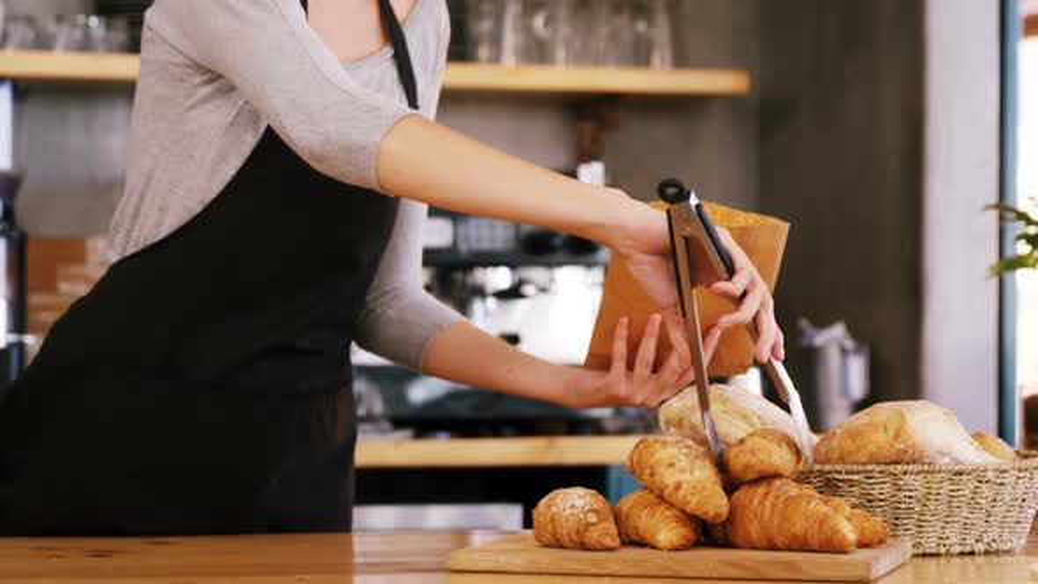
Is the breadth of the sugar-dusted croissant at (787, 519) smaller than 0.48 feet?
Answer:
yep
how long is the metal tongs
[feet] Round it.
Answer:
1
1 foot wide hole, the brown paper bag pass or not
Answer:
yep
